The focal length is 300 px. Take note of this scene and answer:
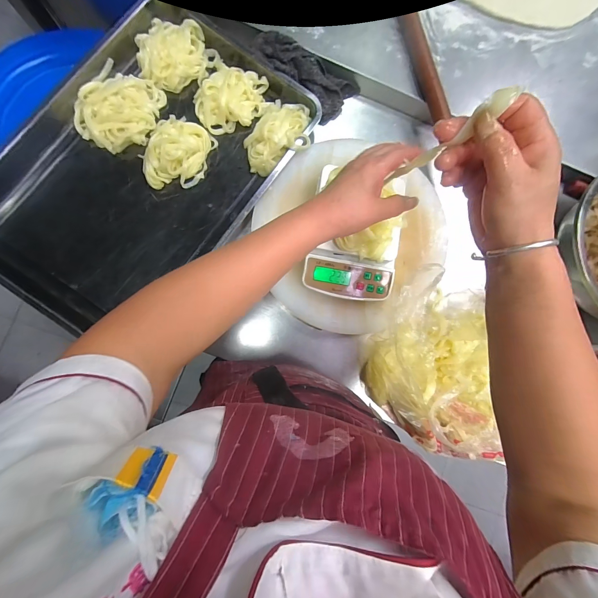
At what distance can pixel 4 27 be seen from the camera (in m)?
1.234

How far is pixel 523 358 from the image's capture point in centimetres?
26.4

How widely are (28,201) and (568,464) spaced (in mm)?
817

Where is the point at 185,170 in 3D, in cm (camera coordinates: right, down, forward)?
(-20.8, -23.5, 55.2)

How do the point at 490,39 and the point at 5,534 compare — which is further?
the point at 490,39

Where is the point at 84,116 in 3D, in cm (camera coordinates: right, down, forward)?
(-37.5, -31.9, 52.7)

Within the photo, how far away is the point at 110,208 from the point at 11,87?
508 millimetres

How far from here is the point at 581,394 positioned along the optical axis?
23.5 cm

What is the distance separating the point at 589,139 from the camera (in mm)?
644

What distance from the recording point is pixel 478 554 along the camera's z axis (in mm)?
189

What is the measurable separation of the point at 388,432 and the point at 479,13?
81.7cm

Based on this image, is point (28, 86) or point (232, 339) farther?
point (28, 86)

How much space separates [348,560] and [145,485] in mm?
120

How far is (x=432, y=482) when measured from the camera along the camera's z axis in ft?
0.709

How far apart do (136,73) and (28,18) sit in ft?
1.739

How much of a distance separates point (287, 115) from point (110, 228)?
0.380 m

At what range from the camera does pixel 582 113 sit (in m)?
0.642

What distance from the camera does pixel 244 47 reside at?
0.554 m

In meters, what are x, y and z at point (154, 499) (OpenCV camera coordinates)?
(-0.068, 0.095, 0.142)

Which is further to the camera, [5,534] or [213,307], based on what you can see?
[213,307]

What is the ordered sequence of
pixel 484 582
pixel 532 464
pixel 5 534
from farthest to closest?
pixel 532 464, pixel 484 582, pixel 5 534

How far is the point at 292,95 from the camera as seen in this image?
595mm

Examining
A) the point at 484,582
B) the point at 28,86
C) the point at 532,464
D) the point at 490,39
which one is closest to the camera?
the point at 484,582
